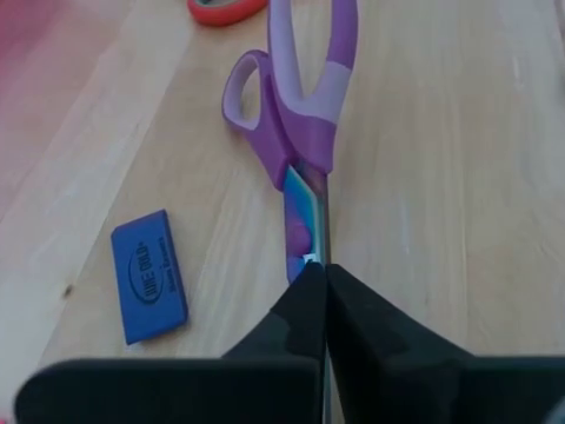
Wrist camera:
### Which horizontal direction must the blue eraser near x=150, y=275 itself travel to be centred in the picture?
right

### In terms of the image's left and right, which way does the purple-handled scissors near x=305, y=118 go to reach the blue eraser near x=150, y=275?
left

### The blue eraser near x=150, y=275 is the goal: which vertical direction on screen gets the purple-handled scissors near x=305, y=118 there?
down

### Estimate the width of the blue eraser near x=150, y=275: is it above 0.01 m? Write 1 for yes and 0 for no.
1

